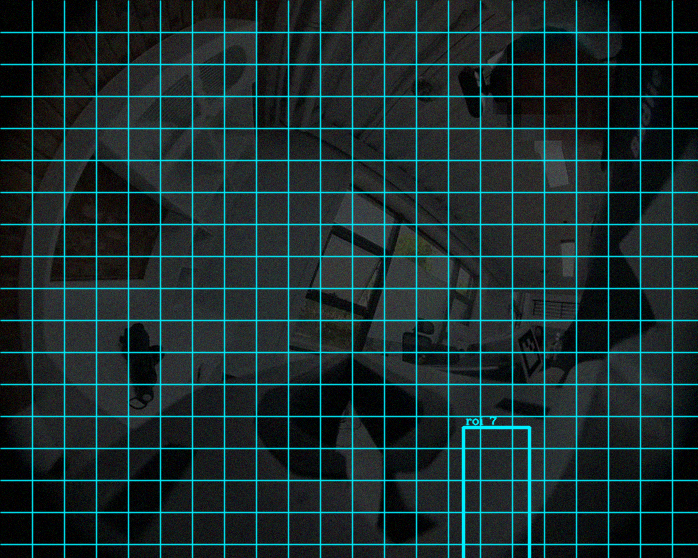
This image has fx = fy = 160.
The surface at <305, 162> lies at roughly 1.48 meters from the camera.
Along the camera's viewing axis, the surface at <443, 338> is 2.67 meters out.
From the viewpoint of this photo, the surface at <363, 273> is 2.11 meters away.
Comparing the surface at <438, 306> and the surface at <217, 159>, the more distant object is the surface at <438, 306>.
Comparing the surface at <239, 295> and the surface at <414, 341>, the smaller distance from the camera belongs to the surface at <239, 295>.
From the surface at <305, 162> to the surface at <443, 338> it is 3.39 meters.
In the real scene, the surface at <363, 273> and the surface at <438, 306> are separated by 1.62 meters, point to point.
